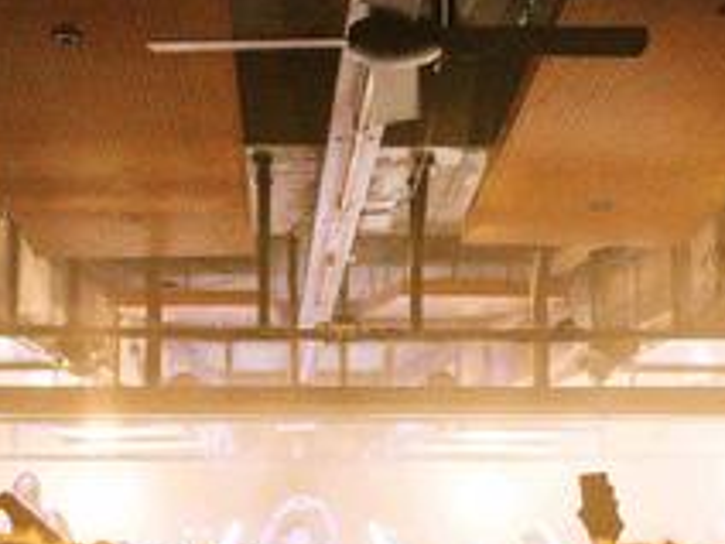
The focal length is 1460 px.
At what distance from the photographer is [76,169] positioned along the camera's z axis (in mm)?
6259

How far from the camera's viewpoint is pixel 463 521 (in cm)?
1748

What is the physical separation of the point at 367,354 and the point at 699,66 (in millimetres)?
10260

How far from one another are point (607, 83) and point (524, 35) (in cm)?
90

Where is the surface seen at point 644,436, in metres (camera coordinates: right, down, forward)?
(2.99, 1.74, 15.73)

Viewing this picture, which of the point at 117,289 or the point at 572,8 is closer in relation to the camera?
the point at 572,8

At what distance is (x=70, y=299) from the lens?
969cm

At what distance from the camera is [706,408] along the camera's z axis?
20.2ft

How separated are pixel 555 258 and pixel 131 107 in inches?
230

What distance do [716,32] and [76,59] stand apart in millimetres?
2082

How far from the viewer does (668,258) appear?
8760 mm

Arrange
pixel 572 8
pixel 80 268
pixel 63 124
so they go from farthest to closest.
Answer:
pixel 80 268 > pixel 63 124 > pixel 572 8

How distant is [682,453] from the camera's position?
54.1 feet

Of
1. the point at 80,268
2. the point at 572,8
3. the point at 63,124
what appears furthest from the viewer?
the point at 80,268

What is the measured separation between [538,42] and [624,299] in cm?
577

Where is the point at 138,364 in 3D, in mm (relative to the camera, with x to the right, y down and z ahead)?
(-1908, 781, 12371)

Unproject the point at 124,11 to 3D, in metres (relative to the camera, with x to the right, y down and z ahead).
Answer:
(-0.73, -0.80, 4.42)

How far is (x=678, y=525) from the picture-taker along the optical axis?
17604 mm

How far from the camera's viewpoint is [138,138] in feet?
18.9

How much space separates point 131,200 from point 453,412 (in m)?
1.94

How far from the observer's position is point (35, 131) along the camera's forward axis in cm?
567
